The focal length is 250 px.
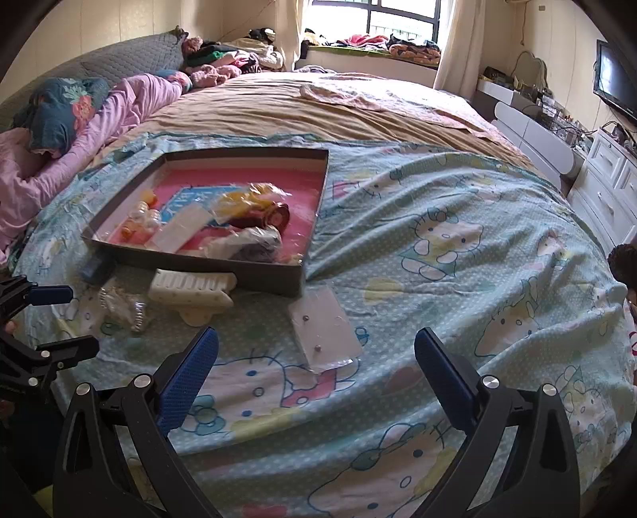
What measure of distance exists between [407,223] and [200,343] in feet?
0.767

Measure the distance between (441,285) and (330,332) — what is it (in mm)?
119

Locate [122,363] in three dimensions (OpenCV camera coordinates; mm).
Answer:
(-171, 89, 151)

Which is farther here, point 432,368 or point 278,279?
point 278,279

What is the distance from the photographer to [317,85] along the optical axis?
71.2 cm

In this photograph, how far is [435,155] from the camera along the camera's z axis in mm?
373

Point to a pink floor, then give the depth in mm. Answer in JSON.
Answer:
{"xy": [304, 199], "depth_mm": 301}

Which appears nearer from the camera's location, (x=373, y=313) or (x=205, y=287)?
(x=205, y=287)

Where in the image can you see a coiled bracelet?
(124,305)

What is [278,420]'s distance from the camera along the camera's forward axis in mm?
124

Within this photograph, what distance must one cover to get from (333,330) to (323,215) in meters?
0.144

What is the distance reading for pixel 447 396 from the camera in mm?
71

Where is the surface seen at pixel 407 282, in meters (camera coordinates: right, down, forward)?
(0.086, 0.019, 0.217)

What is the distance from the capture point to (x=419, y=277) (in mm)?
221

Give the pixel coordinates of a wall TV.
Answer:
(617, 88)

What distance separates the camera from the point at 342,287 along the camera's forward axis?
0.710 ft

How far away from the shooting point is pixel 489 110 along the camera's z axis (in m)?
1.498

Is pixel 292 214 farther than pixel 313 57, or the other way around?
pixel 313 57

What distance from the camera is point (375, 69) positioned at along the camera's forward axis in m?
1.961

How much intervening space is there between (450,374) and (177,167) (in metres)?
0.467

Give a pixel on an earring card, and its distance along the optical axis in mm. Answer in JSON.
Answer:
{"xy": [325, 329], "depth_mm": 184}
